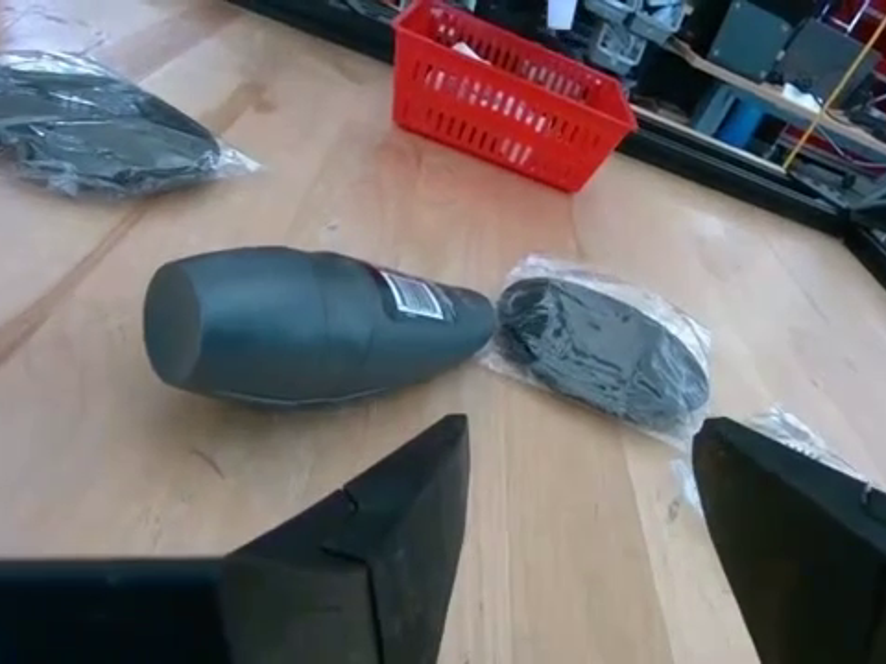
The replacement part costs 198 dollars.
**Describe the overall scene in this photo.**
A dark grey tapered object with a barcode label lies on a light wooden surface, near several dark items in clear plastic wrapping. A red slotted plastic basket sits farther back, with cluttered shelves and equipment beyond the table's black edge. Two black gripper fingers reach in from the bottom of the view.

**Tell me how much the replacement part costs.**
The replacement part costs 198 dollars.

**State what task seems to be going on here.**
A gripper seems to be getting ready to pick up items from a wooden table, perhaps to sort them into a basket.

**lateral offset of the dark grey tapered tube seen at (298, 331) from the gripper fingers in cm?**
left 7.0 centimeters

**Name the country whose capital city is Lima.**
Peru

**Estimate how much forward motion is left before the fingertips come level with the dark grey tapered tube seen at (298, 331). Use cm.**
5.4 centimeters

